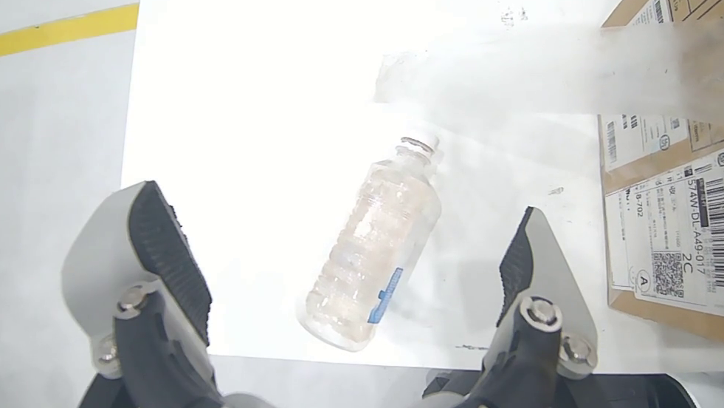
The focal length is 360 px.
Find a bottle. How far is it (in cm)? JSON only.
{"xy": [376, 250], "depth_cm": 26.2}
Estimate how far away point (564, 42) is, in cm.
31.3
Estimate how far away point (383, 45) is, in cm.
34.5
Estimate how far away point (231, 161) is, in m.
0.36
